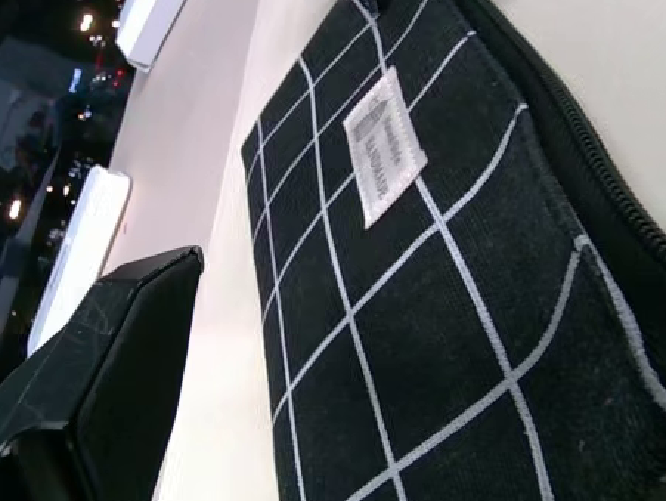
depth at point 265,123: 10.7 in
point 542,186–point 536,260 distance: 0.6 in
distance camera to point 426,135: 5.9 in
